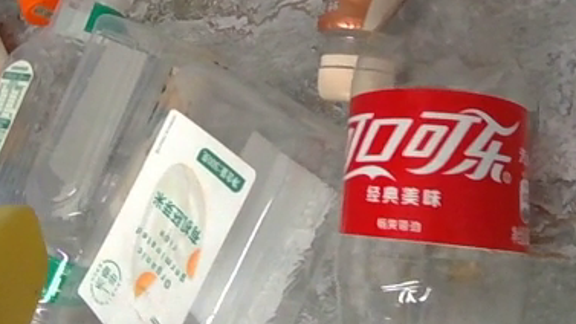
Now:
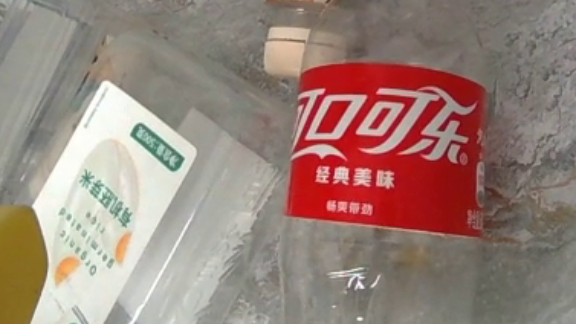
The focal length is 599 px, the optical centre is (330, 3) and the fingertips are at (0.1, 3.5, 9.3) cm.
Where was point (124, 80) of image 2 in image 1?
[190, 108]
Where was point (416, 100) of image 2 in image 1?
[459, 122]
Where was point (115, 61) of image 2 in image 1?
[181, 91]
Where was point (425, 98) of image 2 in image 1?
[467, 120]
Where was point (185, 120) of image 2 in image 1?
[247, 144]
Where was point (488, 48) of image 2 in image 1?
[529, 68]
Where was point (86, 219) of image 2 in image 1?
[160, 237]
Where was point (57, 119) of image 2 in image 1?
[132, 145]
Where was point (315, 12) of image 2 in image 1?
[363, 40]
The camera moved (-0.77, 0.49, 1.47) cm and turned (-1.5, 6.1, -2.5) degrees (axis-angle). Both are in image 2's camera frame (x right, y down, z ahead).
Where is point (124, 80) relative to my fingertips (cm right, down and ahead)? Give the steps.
Same point in image 1: (190, 108)
Lens distortion: small
Corrected for the turn = (190, 108) rotated by (1.5, -6.1, 2.5) degrees = (117, 87)
Shift in x = 117 - 124 = -7 px, too small to triangulate
Estimated depth ≈ 23.3 cm
Right of the camera = (x - centre x) * depth / focal length = (124 - 330) * 23.3 / 599 = -8.0 cm
Down from the camera = (y - centre y) * depth / focal length = (80 - 3) * 23.3 / 599 = 3.0 cm
From the fingertips = (right, down, depth) - fingertips = (-8.0, 3.0, 23.3) - (0.1, 3.5, 9.3) = (-8.1, -0.5, 14.0) cm
Between the fingers? no
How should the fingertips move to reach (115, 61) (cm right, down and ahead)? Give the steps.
Same point in image 1: (181, 91)
Lens distortion: small
Corrected for the turn = (181, 91) rotated by (1.5, -6.1, 2.5) degrees = (108, 70)
Shift in y = 70 - 61 = 9 px, too small to triangulate
Estimated depth ≈ 23.8 cm
Right of the camera = (x - centre x) * depth / focal length = (115 - 330) * 23.8 / 599 = -8.5 cm
Down from the camera = (y - centre y) * depth / focal length = (61 - 3) * 23.8 / 599 = 2.3 cm
From the fingertips = (right, down, depth) - fingertips = (-8.5, 2.3, 23.8) - (0.1, 3.5, 9.3) = (-8.6, -1.2, 14.5) cm
Between the fingers? no
